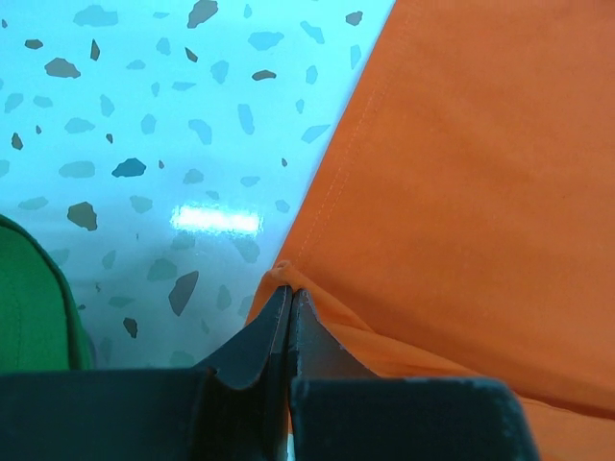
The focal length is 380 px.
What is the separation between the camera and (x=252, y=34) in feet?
0.732

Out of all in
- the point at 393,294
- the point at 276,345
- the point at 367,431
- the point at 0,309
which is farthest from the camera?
the point at 393,294

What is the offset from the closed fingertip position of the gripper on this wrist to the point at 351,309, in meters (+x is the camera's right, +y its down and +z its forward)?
(0.030, 0.020, 0.069)

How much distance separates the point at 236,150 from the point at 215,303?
0.298 ft

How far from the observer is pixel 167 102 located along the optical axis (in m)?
0.221

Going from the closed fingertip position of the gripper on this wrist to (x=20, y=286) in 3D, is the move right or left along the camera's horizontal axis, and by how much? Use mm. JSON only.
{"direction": "left", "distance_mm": 89}

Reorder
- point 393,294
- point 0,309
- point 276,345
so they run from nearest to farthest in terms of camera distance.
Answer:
point 276,345 < point 0,309 < point 393,294

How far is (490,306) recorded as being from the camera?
21.8 cm

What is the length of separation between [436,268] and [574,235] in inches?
3.39

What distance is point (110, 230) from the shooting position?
218 mm

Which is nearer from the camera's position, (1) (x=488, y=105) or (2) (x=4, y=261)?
(2) (x=4, y=261)

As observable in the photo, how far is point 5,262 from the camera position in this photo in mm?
121

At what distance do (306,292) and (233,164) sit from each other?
113 millimetres

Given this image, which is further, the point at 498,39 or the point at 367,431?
the point at 498,39

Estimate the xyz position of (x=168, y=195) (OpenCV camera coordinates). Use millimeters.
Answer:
(-85, -22, 219)

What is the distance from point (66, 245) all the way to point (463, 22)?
0.272 meters

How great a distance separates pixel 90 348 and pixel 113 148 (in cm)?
11.7

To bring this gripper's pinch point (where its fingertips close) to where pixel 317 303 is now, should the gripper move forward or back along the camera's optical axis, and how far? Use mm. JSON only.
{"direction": "forward", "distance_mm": 65}

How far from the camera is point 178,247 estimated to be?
0.218 m

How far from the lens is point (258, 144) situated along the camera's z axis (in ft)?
0.724

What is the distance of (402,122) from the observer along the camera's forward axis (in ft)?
0.730

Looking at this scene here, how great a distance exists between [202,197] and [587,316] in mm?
239

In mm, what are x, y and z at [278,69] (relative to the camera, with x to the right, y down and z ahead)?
(-21, -98, 223)

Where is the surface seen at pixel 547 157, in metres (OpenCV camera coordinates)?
(0.141, -0.046, 0.223)

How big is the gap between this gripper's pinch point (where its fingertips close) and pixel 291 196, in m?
0.086

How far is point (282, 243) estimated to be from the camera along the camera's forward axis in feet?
0.718

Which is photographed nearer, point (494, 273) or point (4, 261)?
point (4, 261)
